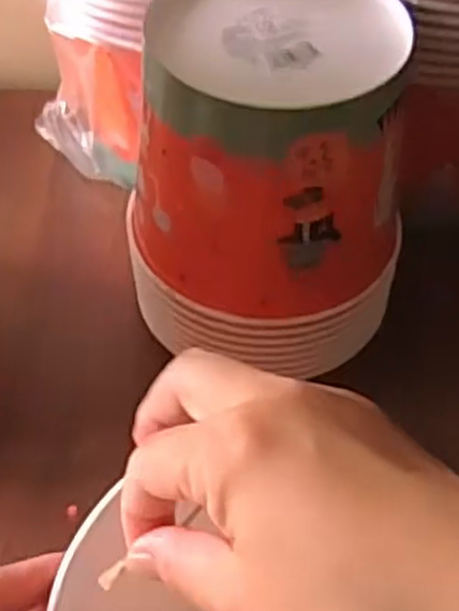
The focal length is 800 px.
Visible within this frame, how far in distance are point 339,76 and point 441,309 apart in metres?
0.178

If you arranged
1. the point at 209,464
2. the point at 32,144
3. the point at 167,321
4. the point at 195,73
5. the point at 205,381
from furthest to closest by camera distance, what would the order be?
1. the point at 32,144
2. the point at 167,321
3. the point at 195,73
4. the point at 205,381
5. the point at 209,464

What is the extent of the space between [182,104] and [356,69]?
0.277 ft

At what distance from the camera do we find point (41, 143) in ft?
2.054

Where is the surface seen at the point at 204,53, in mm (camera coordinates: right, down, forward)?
(-12, -123, 387)

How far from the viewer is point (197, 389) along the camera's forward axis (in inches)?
10.02

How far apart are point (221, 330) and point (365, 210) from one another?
0.111m

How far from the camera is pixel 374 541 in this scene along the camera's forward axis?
19.6cm

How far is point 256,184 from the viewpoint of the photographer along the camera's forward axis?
38.1 cm

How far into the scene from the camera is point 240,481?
21.3cm

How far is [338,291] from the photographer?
0.440m

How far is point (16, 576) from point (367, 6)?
0.315 meters

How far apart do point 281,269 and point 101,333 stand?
0.152 m

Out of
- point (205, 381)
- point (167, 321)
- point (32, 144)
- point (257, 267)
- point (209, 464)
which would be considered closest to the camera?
point (209, 464)

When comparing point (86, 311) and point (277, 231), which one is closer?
point (277, 231)

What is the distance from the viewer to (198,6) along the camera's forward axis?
413 mm

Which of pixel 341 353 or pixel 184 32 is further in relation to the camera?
pixel 341 353

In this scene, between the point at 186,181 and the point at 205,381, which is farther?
the point at 186,181

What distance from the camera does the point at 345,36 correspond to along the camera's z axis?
0.396 m

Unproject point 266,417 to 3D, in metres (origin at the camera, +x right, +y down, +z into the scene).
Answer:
(0.010, 0.030, 0.219)

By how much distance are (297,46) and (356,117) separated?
0.054 m

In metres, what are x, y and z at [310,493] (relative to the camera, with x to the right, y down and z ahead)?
(0.020, 0.048, 0.204)

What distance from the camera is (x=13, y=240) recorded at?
0.564 m
